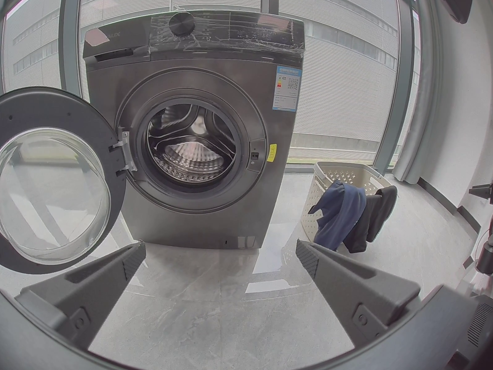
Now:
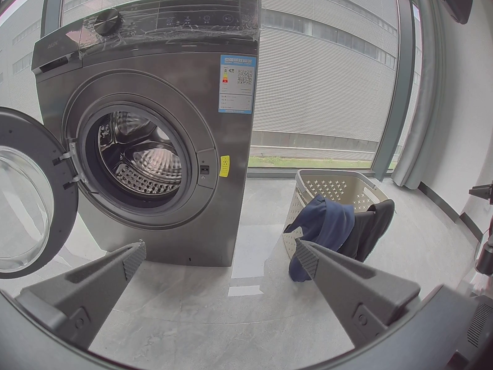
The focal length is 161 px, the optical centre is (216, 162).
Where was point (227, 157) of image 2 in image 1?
[275, 146]
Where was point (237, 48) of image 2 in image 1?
[289, 62]
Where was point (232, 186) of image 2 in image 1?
[274, 171]
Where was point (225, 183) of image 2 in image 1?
[269, 168]
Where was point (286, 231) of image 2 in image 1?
[309, 213]
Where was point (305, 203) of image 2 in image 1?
[325, 188]
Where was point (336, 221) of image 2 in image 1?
[352, 200]
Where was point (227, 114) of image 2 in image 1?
[278, 111]
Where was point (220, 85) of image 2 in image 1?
[275, 88]
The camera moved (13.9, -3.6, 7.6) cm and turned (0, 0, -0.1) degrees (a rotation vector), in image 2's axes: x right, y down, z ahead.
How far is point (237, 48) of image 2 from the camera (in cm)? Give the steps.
In image 1: (289, 62)
Lens distortion: too large to triangulate
Depth ≈ 25.5 cm
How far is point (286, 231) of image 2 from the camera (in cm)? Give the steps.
In image 1: (309, 213)
Lens distortion: too large to triangulate
Depth ≈ 51.3 cm
